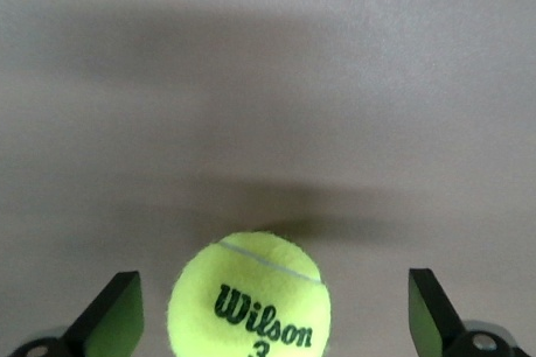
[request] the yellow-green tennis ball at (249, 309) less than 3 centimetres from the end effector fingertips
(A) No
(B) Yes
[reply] (B) Yes
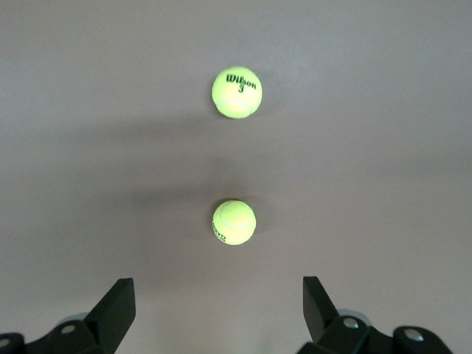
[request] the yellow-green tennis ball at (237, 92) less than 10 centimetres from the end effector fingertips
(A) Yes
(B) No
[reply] (B) No
